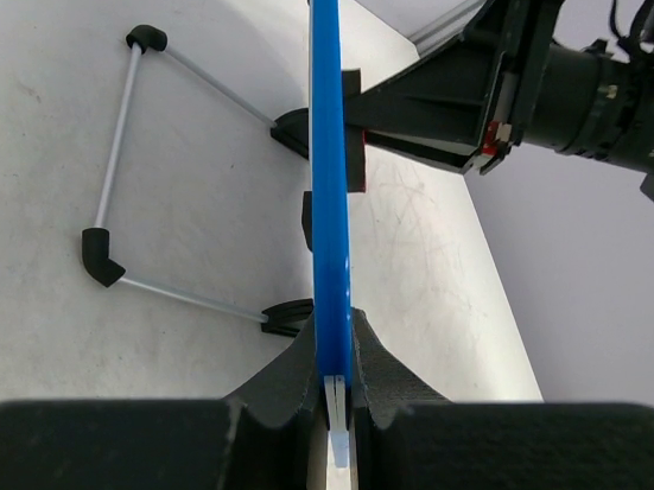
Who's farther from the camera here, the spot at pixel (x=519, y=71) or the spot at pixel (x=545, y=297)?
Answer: the spot at pixel (x=545, y=297)
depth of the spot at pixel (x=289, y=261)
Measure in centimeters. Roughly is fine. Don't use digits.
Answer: thirty-one centimetres
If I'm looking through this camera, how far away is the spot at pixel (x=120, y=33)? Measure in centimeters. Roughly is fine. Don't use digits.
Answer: twenty-seven centimetres
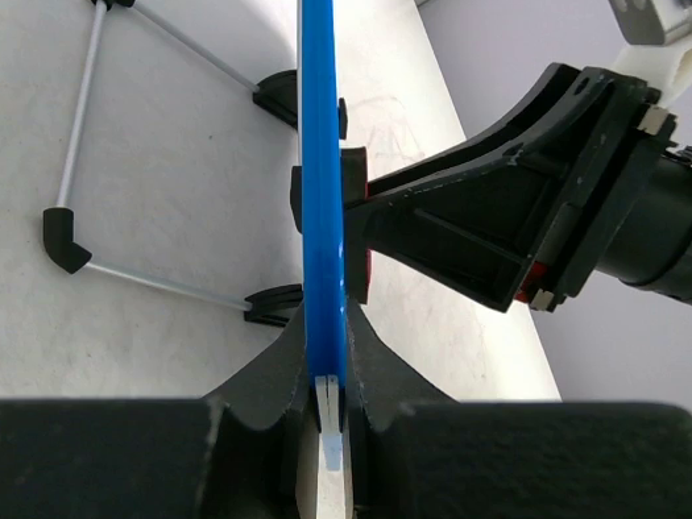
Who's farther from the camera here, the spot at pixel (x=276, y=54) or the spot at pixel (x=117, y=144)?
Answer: the spot at pixel (x=276, y=54)
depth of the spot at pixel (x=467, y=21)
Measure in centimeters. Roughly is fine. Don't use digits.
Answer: seventy-four centimetres
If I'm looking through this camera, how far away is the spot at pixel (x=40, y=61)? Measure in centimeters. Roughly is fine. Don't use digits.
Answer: twenty-two centimetres
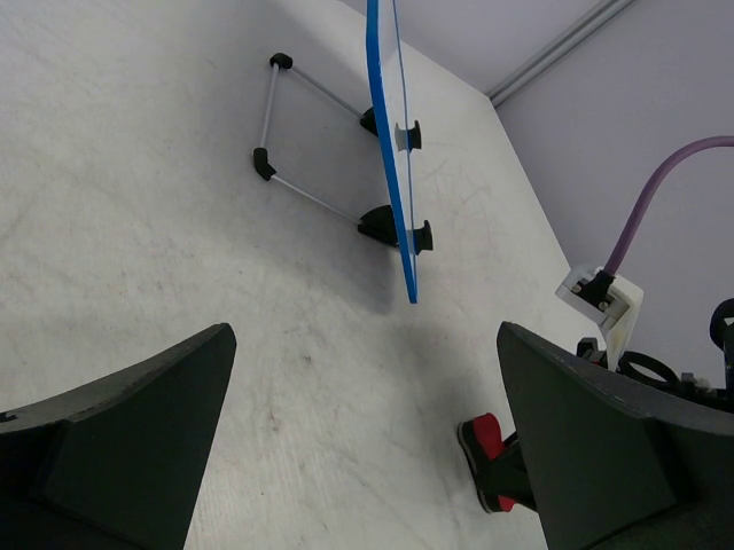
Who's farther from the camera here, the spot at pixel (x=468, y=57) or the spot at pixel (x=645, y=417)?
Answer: the spot at pixel (x=468, y=57)
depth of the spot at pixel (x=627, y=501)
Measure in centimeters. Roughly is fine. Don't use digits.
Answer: seven centimetres
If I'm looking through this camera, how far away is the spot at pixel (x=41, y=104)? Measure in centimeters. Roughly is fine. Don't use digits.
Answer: twenty-five centimetres
